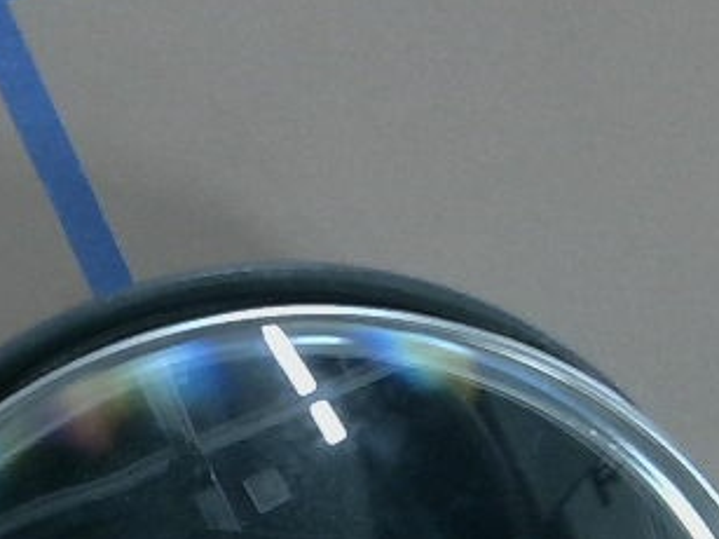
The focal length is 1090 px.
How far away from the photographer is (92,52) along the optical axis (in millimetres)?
251

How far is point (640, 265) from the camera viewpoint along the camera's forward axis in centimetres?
28.0

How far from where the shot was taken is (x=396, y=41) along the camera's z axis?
265 mm

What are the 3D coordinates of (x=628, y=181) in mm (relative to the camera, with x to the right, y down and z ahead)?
(66, -21, 279)

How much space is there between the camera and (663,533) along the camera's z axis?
0.679 feet

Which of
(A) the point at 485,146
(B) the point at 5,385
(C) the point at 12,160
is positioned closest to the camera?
(B) the point at 5,385

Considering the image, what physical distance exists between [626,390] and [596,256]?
35 millimetres

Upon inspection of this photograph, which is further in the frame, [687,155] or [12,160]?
[687,155]

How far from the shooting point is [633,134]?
278 mm

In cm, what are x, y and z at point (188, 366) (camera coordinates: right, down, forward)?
(-3.2, 1.8, 20.1)

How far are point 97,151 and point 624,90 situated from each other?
128 millimetres

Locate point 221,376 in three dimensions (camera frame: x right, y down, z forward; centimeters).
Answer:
(-2.6, 2.0, 20.3)

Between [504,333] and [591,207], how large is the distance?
79 mm

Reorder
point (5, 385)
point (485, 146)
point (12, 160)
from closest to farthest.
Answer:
point (5, 385) → point (12, 160) → point (485, 146)

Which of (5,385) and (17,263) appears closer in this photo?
(5,385)

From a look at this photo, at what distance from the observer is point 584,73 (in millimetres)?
275

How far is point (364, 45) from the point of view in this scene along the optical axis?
0.264 metres

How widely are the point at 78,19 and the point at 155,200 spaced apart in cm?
4.4

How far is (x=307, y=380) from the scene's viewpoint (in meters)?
0.207

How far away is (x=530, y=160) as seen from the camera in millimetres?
273

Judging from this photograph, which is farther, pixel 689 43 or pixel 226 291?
pixel 689 43

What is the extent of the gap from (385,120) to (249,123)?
0.033 metres

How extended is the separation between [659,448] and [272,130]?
4.53 inches
